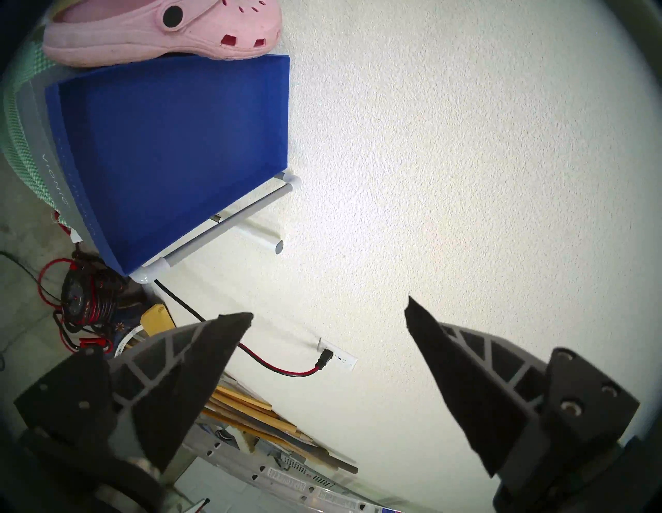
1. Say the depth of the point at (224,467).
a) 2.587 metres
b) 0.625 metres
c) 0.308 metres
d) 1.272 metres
d)
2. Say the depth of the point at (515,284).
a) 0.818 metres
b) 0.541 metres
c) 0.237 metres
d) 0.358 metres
d)
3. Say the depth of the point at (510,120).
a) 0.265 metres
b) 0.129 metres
a)
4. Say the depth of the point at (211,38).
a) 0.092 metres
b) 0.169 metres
b)
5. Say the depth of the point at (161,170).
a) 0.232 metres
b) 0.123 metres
a)
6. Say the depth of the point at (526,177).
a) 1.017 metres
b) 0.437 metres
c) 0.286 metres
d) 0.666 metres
c)
